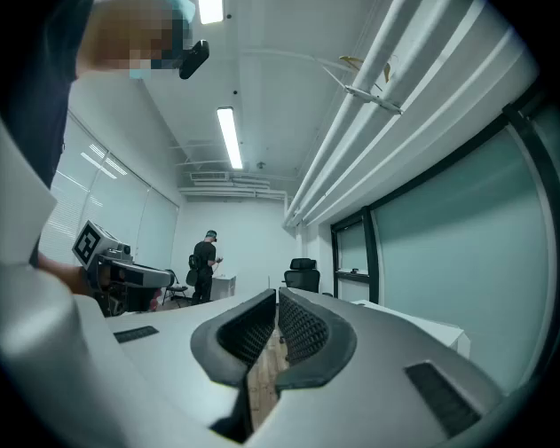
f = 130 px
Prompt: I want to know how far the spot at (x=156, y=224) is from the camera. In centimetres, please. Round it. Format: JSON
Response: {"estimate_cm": 227}

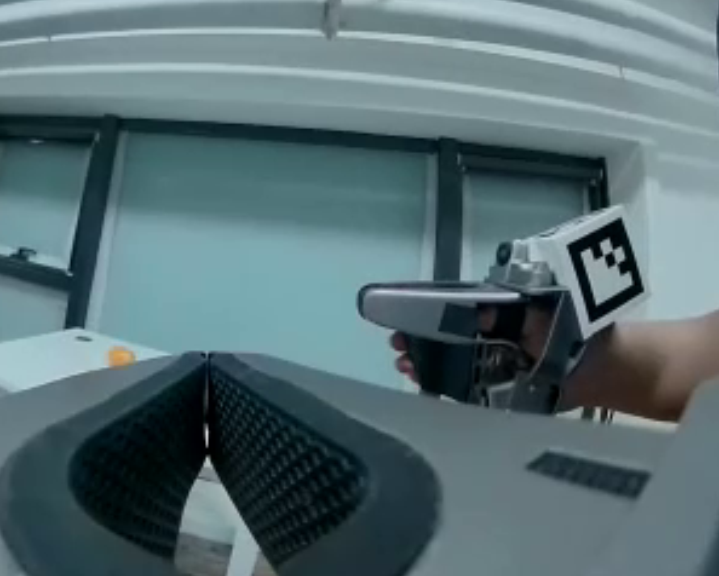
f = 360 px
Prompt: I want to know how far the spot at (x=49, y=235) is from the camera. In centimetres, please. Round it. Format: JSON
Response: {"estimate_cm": 147}

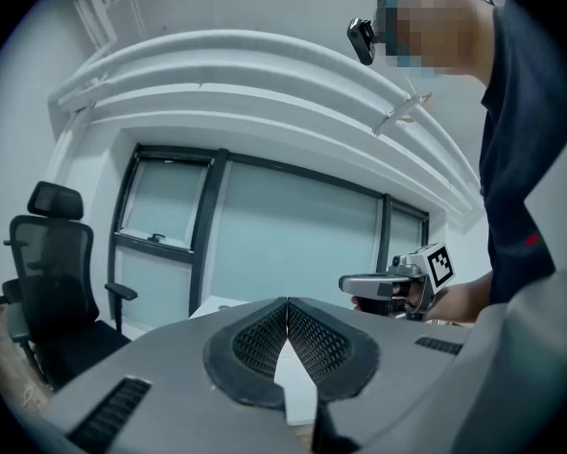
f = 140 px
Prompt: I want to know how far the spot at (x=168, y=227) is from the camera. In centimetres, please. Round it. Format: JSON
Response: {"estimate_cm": 106}

